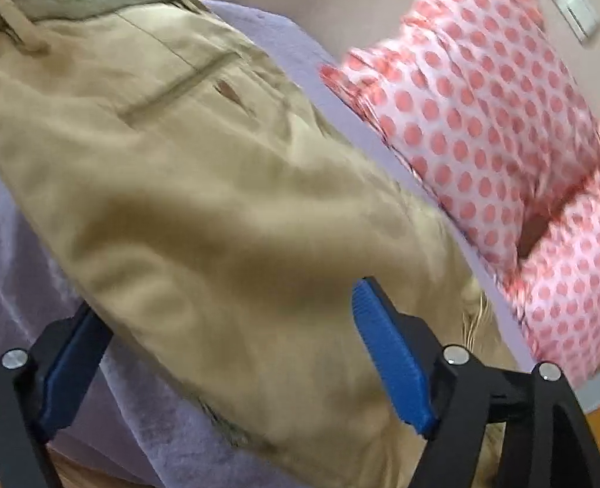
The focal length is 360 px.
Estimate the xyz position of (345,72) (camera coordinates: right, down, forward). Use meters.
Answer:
(0.070, -0.235, 0.466)

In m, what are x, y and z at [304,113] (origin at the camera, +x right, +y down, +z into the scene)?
(0.004, -0.084, 0.225)

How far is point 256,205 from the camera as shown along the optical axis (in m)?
0.119

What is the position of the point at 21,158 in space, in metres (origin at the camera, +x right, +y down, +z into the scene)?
(-0.070, -0.020, 0.070)

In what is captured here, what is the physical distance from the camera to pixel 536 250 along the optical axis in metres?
0.631

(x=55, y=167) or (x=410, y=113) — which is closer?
(x=55, y=167)

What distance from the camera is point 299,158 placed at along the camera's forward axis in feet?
0.521

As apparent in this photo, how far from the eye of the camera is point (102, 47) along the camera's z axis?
113mm

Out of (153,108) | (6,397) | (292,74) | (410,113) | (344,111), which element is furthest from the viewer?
(410,113)

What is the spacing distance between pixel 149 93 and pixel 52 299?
89 mm

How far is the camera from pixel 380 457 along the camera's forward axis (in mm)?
109

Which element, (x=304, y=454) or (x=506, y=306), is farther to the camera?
(x=506, y=306)

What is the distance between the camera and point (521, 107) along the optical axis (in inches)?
18.69

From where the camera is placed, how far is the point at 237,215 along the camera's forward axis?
0.108 m

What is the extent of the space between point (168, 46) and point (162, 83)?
3.3 centimetres

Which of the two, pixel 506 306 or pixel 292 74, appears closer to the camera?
pixel 292 74

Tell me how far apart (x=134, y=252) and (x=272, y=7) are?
66.2cm

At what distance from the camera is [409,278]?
0.178 m

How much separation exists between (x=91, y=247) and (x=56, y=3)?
118mm

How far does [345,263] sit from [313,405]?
0.055 m

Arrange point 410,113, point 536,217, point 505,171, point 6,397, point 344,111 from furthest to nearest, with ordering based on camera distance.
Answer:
point 536,217 → point 505,171 → point 410,113 → point 344,111 → point 6,397

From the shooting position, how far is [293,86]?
243mm

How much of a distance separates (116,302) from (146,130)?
0.059 m
